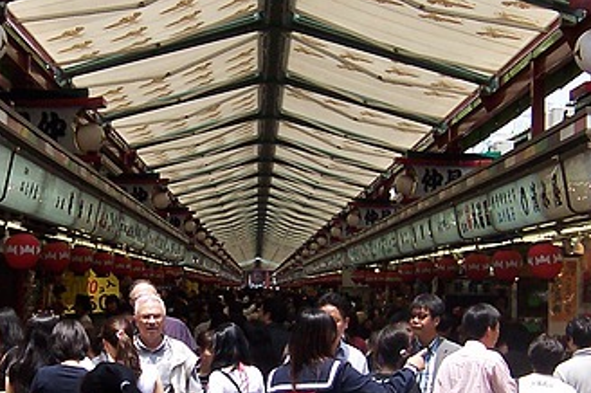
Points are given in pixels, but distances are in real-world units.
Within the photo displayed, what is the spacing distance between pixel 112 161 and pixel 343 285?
20528mm

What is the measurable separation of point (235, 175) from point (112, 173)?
7.54 m

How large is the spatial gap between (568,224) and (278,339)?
3.72 metres

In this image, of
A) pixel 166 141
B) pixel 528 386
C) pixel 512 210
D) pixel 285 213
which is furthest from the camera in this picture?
pixel 285 213

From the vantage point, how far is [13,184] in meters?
10.0

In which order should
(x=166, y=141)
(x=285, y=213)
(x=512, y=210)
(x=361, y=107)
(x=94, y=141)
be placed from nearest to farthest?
1. (x=512, y=210)
2. (x=94, y=141)
3. (x=361, y=107)
4. (x=166, y=141)
5. (x=285, y=213)

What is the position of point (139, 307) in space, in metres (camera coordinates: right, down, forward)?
(-1.11, 0.79, 8.37)

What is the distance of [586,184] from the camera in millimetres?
9605

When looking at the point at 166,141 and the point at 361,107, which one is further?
the point at 166,141

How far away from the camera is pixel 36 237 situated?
14351 millimetres

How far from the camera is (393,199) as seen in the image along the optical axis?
24.3 metres

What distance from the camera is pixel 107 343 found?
8.48 metres

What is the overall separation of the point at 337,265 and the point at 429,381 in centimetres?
2662

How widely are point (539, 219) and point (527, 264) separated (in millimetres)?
4277

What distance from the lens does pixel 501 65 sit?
49.4 feet

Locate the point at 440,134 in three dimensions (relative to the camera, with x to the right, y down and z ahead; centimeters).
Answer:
(236, -100, 1941)

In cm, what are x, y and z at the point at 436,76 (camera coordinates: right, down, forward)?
(187, -158, 1580)

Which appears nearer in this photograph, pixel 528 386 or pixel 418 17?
pixel 528 386

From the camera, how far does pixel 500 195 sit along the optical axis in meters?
12.8

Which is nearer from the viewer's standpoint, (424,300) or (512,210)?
(424,300)

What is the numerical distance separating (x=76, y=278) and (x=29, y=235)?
4.49 metres

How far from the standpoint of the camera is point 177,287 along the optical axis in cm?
3769

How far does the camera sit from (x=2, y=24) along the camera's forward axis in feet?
34.5
